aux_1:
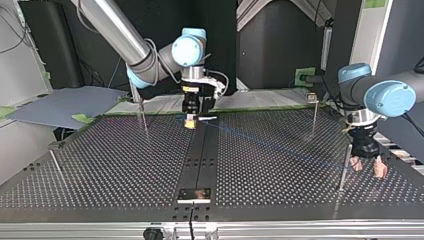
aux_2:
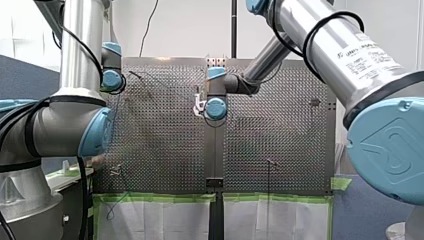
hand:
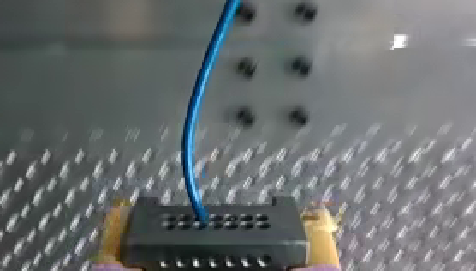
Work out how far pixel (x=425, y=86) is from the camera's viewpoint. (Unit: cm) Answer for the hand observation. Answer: about 28.9cm
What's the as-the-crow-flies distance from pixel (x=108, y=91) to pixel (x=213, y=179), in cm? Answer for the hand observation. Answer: about 8.1cm
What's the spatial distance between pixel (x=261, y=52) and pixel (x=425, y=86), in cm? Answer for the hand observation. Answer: about 9.3cm
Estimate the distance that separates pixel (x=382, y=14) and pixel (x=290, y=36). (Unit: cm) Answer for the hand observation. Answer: about 4.7cm
